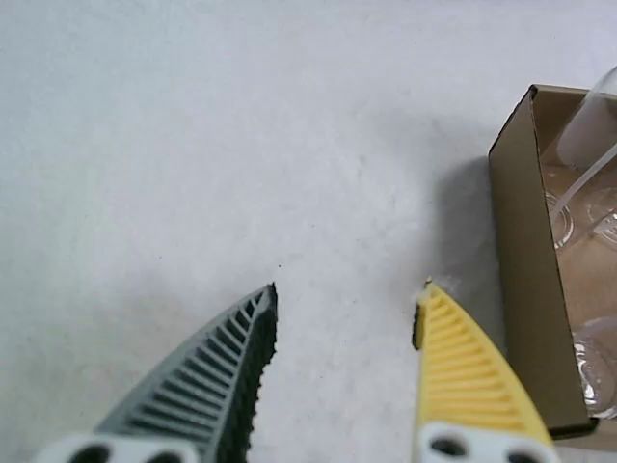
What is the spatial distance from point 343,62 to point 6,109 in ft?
0.710

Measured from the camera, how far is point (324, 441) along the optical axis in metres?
0.181

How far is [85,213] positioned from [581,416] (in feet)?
0.769

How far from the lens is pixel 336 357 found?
199 mm

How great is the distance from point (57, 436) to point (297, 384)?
0.098 meters

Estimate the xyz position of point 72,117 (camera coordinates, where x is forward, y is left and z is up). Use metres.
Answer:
(0.263, 0.142, 0.070)

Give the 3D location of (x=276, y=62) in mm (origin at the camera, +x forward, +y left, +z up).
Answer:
(302, 23, 118)

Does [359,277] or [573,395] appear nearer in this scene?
[573,395]

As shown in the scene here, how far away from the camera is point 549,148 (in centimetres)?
23.8

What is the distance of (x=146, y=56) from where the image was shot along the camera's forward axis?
0.295 meters

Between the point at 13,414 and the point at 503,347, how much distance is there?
0.709 ft

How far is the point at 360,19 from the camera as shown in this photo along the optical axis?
33.2 centimetres

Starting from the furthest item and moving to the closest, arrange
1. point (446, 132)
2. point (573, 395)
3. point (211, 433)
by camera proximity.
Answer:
point (446, 132) > point (573, 395) > point (211, 433)

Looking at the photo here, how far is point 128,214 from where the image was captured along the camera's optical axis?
0.757ft

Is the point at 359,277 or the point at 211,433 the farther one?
the point at 359,277

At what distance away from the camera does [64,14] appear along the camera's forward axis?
31.1 cm

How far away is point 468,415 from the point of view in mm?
82

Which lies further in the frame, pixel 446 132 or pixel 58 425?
pixel 446 132

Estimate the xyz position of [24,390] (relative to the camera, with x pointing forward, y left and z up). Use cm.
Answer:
(18.2, 11.9, -6.6)

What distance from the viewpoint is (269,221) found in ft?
0.769

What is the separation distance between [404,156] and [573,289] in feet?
0.380

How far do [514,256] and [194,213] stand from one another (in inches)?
6.45

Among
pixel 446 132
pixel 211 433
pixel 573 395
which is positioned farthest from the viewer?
pixel 446 132
